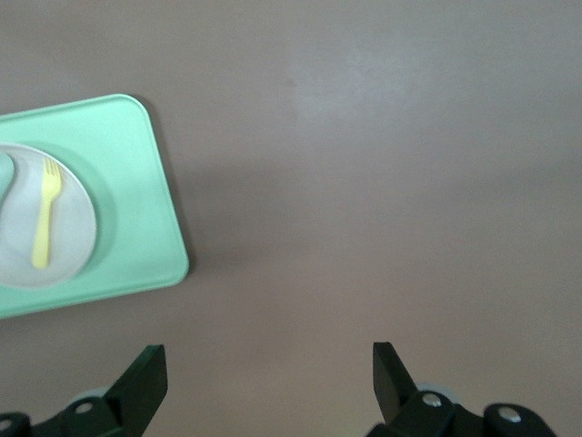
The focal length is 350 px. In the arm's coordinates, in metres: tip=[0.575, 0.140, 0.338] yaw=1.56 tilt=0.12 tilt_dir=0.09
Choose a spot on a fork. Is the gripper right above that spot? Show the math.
Fork: pixel (51, 172)
Where the gripper would land: (280, 206)
Error right in the image ≈ -0.303 m
Error up in the image ≈ 0.053 m
Image right, in the arm's axes = (cos(yaw), sin(yaw)) = (cos(1.56), sin(1.56)) = (0.011, 1.000)
Image up, in the arm's axes = (-sin(yaw), cos(yaw)) = (-1.000, 0.011)
Move = error right × image right + error up × image up = -0.303 × (0.011, 1.000) + 0.053 × (-1.000, 0.011) = (-0.056, -0.302) m
Target = tip + move = (0.575, 0.140) + (-0.056, -0.302) = (0.519, -0.162) m
Distance to move = √((-0.056)² + (-0.302)²) = 0.307 m
Lined up (within 0.02 m)? 0.307 ≥ 0.02, so no
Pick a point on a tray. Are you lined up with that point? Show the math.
Tray: pixel (102, 136)
Where the gripper would land: (280, 206)
Error right in the image ≈ -0.232 m
Error up in the image ≈ 0.099 m
Image right, in the arm's axes = (cos(yaw), sin(yaw)) = (cos(1.56), sin(1.56)) = (0.011, 1.000)
Image up, in the arm's axes = (-sin(yaw), cos(yaw)) = (-1.000, 0.011)
Move = error right × image right + error up × image up = -0.232 × (0.011, 1.000) + 0.099 × (-1.000, 0.011) = (-0.102, -0.231) m
Target = tip + move = (0.575, 0.140) + (-0.102, -0.231) = (0.473, -0.091) m
Distance to move = √((-0.102)² + (-0.231)²) = 0.253 m
Lined up (within 0.02 m)? 0.253 ≥ 0.02, so no
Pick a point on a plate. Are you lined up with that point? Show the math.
Plate: pixel (74, 223)
Where the gripper would land: (280, 206)
Error right in the image ≈ -0.286 m
Error up in the image ≈ -0.018 m
Image right, in the arm's axes = (cos(yaw), sin(yaw)) = (cos(1.56), sin(1.56)) = (0.011, 1.000)
Image up, in the arm's axes = (-sin(yaw), cos(yaw)) = (-1.000, 0.011)
Move = error right × image right + error up × image up = -0.286 × (0.011, 1.000) + (-0.018) × (-1.000, 0.011) = (0.015, -0.286) m
Target = tip + move = (0.575, 0.140) + (0.015, -0.286) = (0.590, -0.146) m
Distance to move = √(0.015² + (-0.286)²) = 0.286 m
Lined up (within 0.02 m)? 0.286 ≥ 0.02, so no
